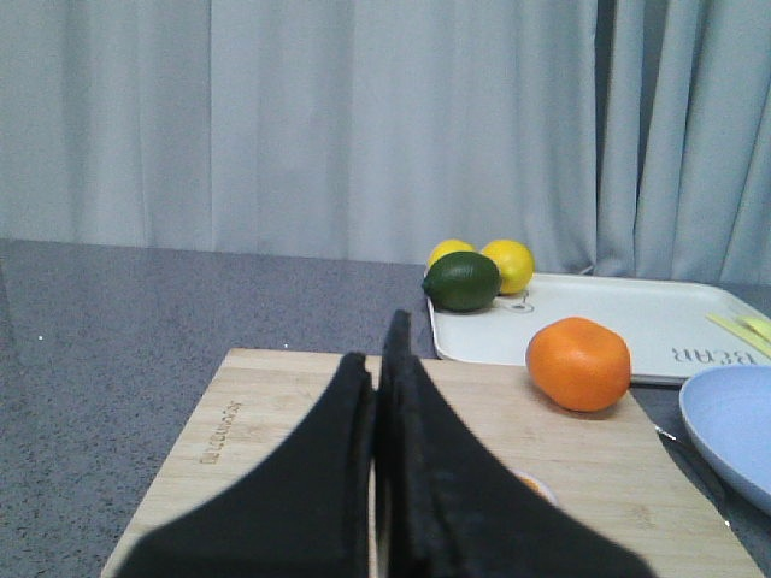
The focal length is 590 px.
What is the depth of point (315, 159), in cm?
78.0
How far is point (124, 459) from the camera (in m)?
0.383
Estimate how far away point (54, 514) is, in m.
0.334
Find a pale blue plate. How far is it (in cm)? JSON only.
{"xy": [724, 400], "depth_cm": 48.0}
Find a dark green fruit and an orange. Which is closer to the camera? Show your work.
Dark green fruit: pixel (461, 283), depth ≈ 62.1 cm
Orange: pixel (580, 361), depth ≈ 42.3 cm
Depths: 42.3 < 62.1
Closer: orange
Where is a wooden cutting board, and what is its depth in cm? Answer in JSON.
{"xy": [608, 470], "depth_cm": 37.9}
